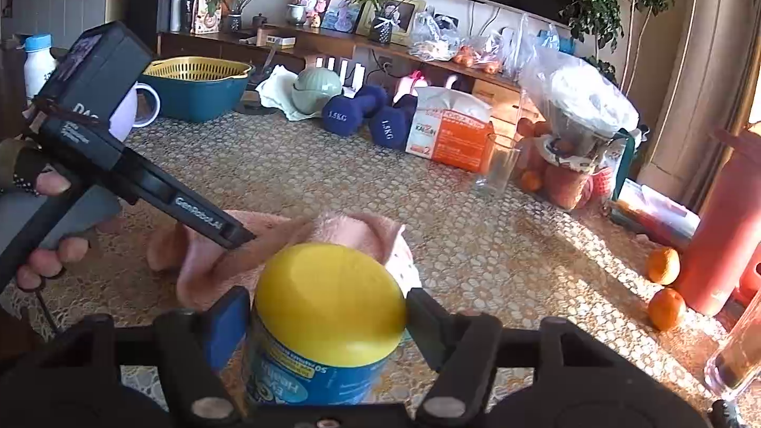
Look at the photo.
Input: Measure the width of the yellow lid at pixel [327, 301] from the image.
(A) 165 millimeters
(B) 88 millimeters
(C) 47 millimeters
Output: C
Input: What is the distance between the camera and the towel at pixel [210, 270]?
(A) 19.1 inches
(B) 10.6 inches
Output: B
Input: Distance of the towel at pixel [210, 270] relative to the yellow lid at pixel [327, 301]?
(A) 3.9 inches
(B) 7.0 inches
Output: B
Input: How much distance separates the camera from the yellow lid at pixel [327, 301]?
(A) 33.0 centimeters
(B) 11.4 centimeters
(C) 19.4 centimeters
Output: B
